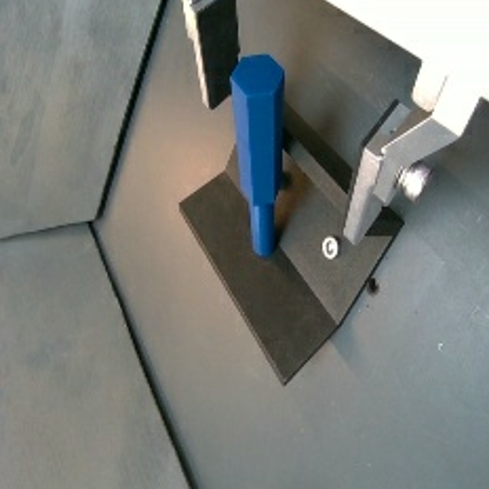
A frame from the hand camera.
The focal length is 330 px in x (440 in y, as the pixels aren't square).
### will need to grip the blue peg, how wide is it
I need it in mm.
20 mm

